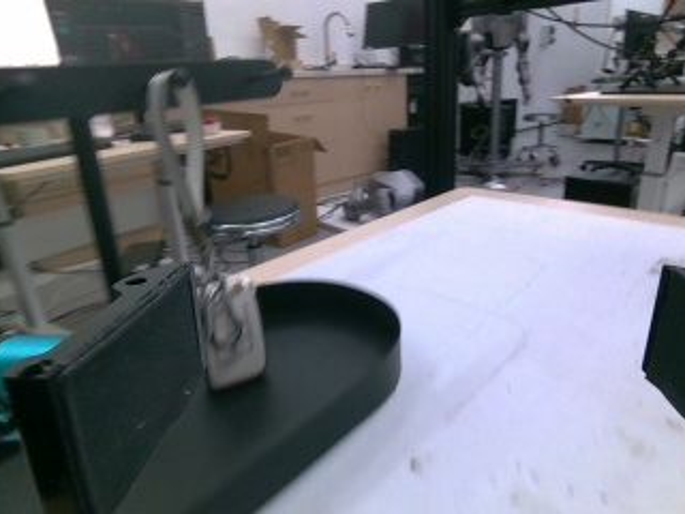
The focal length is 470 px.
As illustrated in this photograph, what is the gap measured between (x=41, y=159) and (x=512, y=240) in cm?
127.7

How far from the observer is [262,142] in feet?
7.247

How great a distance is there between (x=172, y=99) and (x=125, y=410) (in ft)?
0.710

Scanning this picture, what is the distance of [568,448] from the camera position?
0.235 metres

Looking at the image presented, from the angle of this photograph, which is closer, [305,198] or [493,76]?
[305,198]

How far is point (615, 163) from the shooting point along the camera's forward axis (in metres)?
3.363

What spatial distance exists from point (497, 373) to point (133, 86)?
0.274 m

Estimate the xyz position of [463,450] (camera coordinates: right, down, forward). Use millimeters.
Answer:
(64, 102, 240)

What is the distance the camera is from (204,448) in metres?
0.256

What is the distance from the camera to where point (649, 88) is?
1.827 metres

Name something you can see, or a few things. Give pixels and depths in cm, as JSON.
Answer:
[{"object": "tray", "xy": [352, 354], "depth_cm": 33.2}, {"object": "key fob", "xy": [234, 330], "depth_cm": 28.5}]

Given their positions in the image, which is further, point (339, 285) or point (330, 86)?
point (330, 86)

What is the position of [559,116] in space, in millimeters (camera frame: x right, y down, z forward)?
(2124, -1372, 4380)

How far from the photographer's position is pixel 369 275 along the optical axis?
45.6 centimetres

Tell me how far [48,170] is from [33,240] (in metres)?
0.530

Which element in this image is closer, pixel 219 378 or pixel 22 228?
pixel 219 378

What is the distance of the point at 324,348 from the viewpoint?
1.122 ft

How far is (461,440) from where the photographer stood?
24.8 cm
